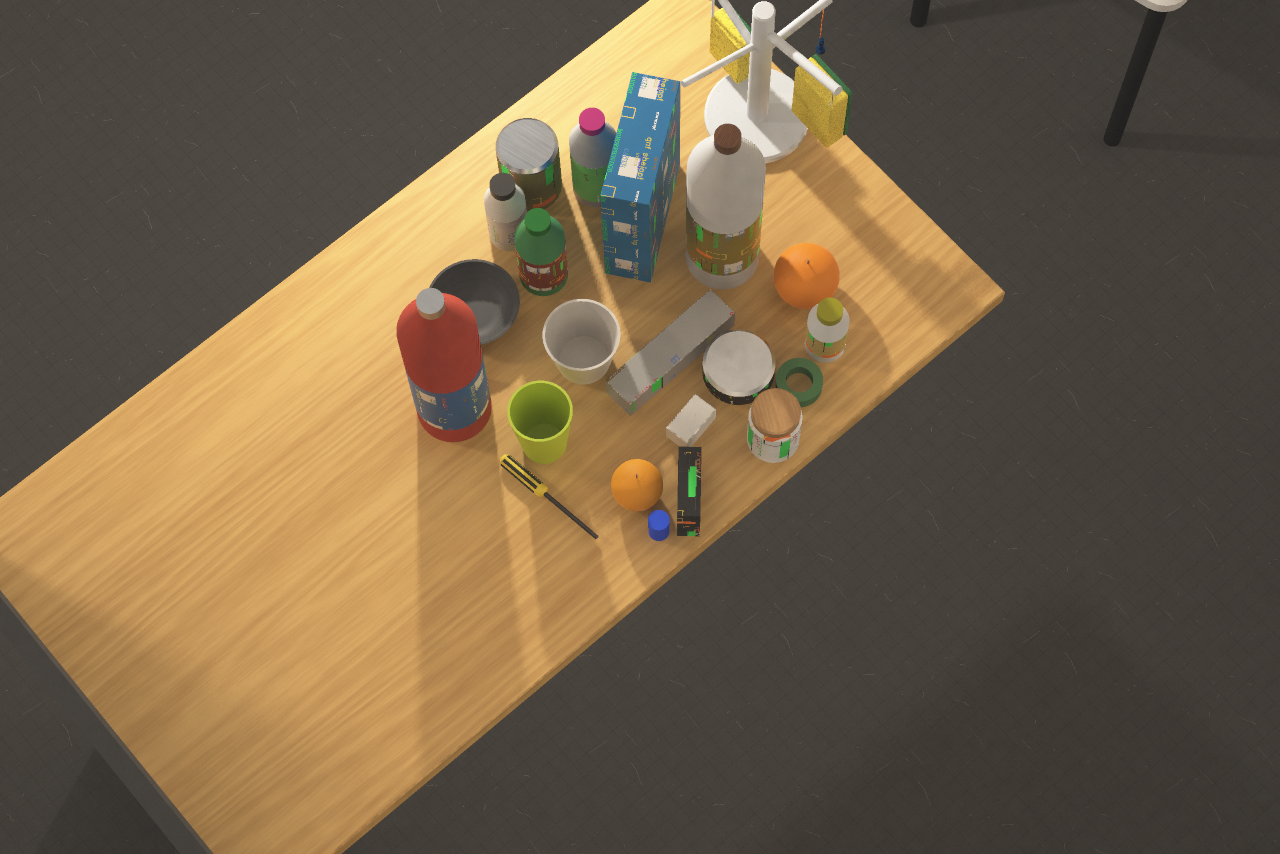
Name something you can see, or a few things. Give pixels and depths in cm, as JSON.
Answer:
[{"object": "can", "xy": [738, 366], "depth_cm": 288.7}, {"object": "jar", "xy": [774, 425], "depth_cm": 279.7}]

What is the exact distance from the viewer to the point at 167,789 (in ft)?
9.036

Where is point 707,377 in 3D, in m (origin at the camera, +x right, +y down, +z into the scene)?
(0.079, -0.058, 2.886)

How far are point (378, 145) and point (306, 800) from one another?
1.587 meters

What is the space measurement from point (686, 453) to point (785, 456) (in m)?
0.127

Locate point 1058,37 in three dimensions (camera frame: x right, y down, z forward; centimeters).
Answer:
(69.6, -64.8, 412.6)

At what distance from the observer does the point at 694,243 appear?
2.878 metres

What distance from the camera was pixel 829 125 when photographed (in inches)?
112.04

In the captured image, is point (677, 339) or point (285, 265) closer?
point (677, 339)

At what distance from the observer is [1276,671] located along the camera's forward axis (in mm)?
3738

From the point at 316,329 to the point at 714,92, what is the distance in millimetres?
566

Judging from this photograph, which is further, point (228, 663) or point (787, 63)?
point (787, 63)

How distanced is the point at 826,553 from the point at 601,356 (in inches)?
38.80

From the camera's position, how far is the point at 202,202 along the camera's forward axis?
13.246 ft

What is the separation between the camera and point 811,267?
289.0 centimetres

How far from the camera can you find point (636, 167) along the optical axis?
9.131 ft

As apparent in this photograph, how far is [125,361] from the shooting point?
12.926ft

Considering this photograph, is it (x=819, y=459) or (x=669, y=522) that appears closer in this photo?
(x=669, y=522)
